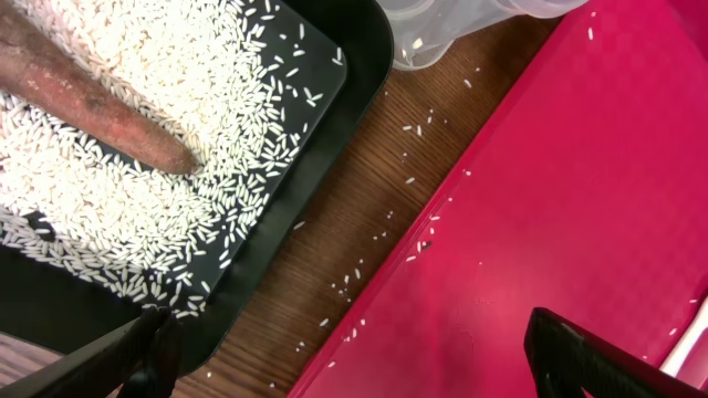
Relative to my fingers, the black tray at (x=60, y=311) is on my left.
Depth-wise, along the approach, the black tray at (x=60, y=311) lies in front of the fingers by five centimetres.
